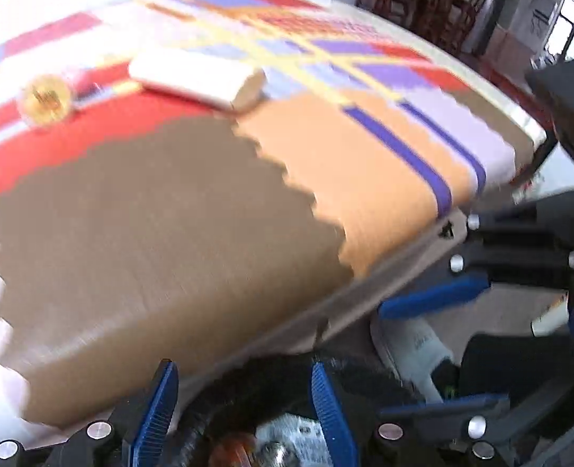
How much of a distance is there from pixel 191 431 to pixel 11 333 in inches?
5.50

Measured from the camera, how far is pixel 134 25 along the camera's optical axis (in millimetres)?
387

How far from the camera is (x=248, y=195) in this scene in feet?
0.589

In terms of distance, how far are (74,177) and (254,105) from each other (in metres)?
0.146

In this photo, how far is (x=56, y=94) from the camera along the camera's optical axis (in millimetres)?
186

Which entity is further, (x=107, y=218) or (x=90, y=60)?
(x=90, y=60)

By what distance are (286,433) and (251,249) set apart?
25.4 centimetres

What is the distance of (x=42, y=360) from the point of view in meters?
0.100

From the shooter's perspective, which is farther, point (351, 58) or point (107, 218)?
point (351, 58)

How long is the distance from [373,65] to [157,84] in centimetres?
29.1

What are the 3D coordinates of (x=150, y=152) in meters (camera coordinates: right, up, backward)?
(-0.084, 0.054, -0.190)

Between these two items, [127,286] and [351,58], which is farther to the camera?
[351,58]

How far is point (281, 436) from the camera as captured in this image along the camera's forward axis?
30.5 centimetres

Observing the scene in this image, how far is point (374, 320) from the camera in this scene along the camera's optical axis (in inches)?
24.38

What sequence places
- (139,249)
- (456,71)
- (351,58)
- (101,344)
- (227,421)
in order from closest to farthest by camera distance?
(101,344) < (139,249) < (227,421) < (351,58) < (456,71)

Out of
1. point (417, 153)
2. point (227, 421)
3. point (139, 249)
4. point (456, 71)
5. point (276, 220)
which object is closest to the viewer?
point (139, 249)

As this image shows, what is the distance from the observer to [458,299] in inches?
5.61

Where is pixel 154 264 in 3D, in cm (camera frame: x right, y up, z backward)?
(-6.1, -1.3, -14.1)

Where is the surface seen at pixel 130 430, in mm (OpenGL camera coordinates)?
(-41, -52, -68)

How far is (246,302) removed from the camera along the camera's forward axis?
0.147 m

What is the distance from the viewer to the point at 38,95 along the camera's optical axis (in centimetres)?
17.4

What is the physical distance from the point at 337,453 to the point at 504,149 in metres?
0.413

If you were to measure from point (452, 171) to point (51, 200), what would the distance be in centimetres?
29.9
